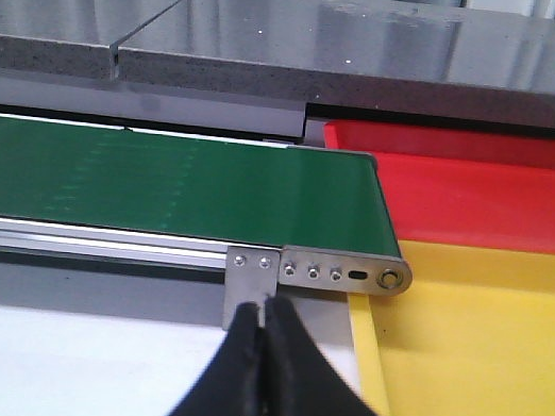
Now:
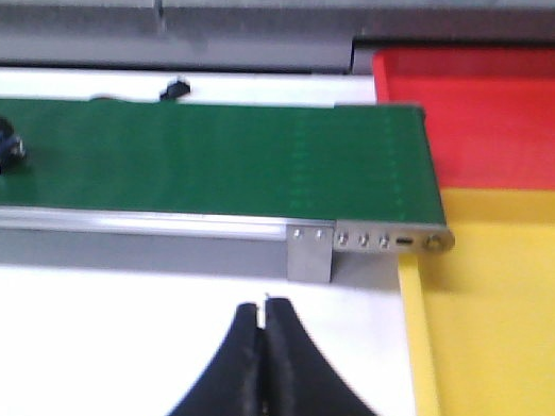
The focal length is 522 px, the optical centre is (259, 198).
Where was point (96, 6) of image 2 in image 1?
[47, 45]
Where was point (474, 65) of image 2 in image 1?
[423, 141]
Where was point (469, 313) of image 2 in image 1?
[426, 369]
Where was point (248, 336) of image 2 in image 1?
on the gripper
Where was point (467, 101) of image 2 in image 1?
[416, 172]
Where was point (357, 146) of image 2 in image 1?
[309, 183]
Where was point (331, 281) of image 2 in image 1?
hidden
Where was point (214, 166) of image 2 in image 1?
[152, 189]
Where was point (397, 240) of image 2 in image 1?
[349, 274]
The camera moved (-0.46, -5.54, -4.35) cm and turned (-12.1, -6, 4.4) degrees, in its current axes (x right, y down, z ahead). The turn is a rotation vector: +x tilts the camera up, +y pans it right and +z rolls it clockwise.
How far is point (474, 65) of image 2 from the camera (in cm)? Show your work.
Match in image 1: (423, 141)
Lens distortion: small
With the camera's turn undone = (423, 141) rotated by (12.1, 6, -4.4) degrees = (486, 4)
Shift in y = 4 - 65 = -61 px
Pixels from centre = 4 - 198 = -194 px
Depth = (focal length * move down - pixels from centre * move ahead) / shift = (522 * (-5.54) - (-194) * (-4.35)) / (-61) = (-2891.88 - 843.9) / (-61) = -3735.78 / (-61) = 61.2 cm
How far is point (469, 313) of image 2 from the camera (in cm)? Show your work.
Match in image 1: (426, 369)
Lens distortion: small
With the camera's turn undone = (426, 369) rotated by (12.1, 6, -4.4) degrees = (489, 242)
Shift in y = 242 - 313 = -71 px
Pixels from centre = 242 - 198 = 44 px
Depth = (focal length * move down - pixels from centre * move ahead) / shift = (522 * (-5.54) - 44 * (-4.35)) / (-71) = (-2891.88 - (-191.4)) / (-71) = -2700.48 / (-71) = 38.0 cm
